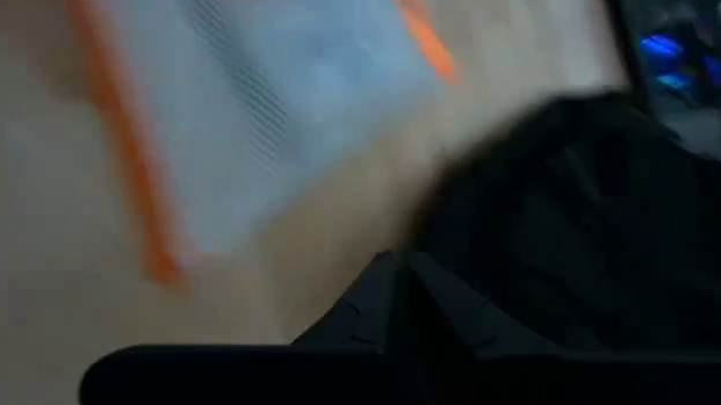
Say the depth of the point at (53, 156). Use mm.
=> 151 millimeters
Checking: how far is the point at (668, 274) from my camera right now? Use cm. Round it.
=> 28 centimeters
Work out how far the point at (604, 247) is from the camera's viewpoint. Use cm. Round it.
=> 25 centimeters
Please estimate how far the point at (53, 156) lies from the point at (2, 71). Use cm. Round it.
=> 4 centimeters
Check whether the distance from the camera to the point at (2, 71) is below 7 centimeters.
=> no
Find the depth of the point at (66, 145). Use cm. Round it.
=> 15 centimeters
